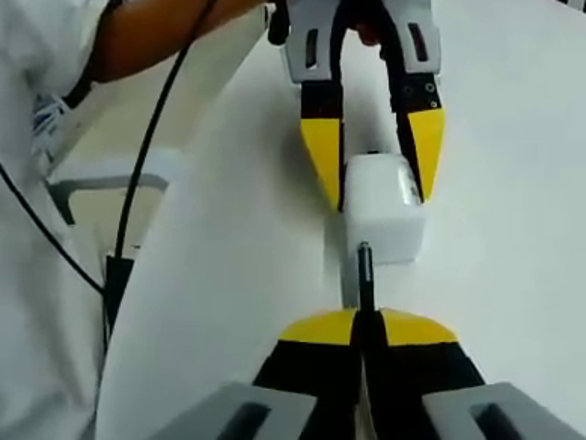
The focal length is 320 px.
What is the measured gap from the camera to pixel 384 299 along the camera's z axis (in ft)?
0.474

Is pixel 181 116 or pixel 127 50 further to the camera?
pixel 181 116

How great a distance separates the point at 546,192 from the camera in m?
0.165

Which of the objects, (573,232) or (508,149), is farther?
(508,149)

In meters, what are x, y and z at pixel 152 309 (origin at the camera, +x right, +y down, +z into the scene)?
(-0.079, 0.050, 0.159)

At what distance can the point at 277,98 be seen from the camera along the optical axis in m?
0.292

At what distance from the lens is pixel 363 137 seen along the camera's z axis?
23.0cm

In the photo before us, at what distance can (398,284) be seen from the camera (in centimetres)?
14.8

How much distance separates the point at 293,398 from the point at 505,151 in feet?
0.734

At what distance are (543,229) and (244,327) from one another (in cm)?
17.6

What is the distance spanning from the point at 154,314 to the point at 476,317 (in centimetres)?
16.3

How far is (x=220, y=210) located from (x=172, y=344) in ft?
0.297

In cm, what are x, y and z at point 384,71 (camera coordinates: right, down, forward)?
(9.6, -16.2, 31.0)

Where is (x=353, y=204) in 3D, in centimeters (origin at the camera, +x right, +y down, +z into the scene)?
(2.8, -0.7, 14.6)

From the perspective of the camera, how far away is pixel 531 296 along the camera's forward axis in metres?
0.125

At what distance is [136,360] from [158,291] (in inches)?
1.68

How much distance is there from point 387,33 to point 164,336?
0.213 m

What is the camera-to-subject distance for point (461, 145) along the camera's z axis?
20.9 centimetres

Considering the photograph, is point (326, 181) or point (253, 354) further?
point (326, 181)

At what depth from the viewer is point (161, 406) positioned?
12.3 centimetres

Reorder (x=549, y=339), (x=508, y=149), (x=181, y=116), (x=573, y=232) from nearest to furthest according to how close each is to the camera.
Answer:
(x=549, y=339)
(x=573, y=232)
(x=508, y=149)
(x=181, y=116)

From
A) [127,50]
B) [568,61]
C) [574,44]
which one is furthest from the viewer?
[574,44]

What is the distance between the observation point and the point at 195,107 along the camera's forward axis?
2.372m
